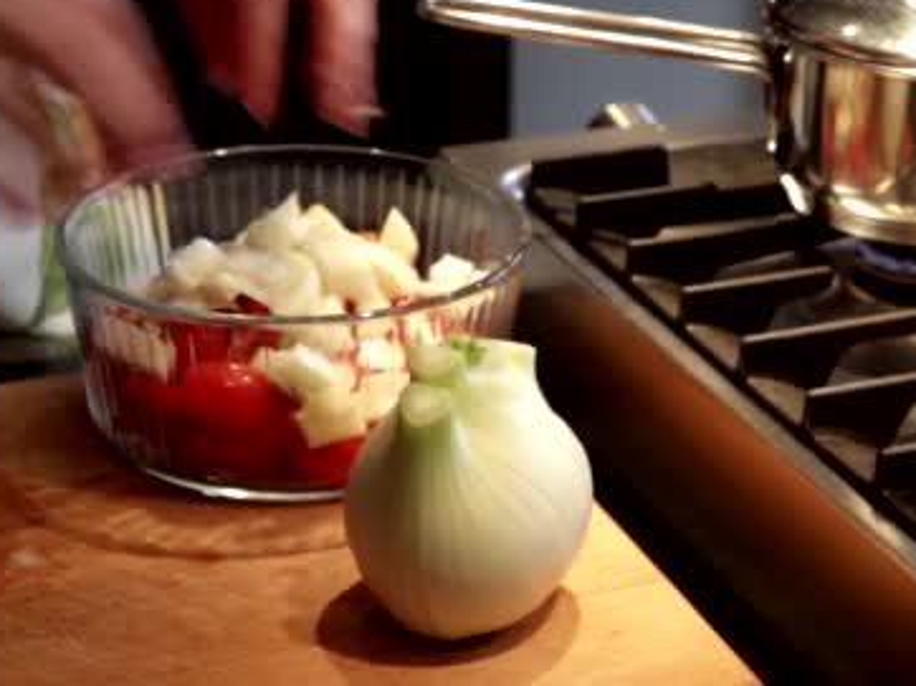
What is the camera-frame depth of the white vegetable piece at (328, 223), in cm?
159.2
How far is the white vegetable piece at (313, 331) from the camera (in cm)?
149.8
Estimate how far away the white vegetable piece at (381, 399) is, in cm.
151.2
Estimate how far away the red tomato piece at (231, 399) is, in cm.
150.6
